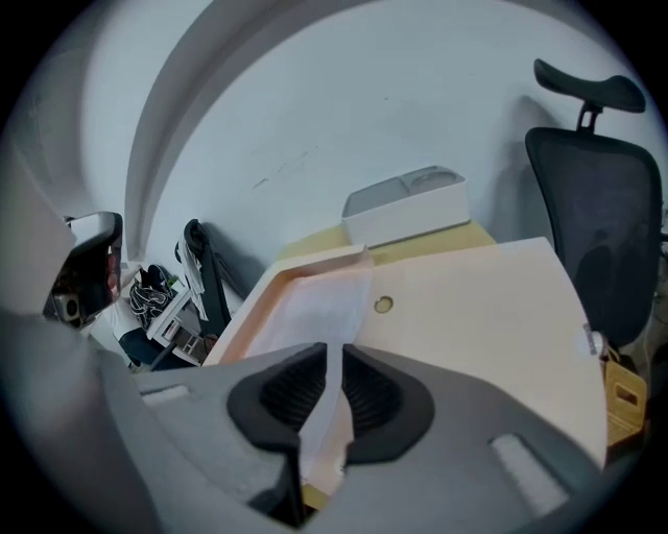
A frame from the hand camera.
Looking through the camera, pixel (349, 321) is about 23 centimetres away.
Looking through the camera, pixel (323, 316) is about 26 centimetres away.
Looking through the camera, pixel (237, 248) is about 75 centimetres away.
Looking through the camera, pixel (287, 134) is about 39 centimetres away.
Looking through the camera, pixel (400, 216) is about 29 centimetres away.
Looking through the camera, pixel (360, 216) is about 31 centimetres away.
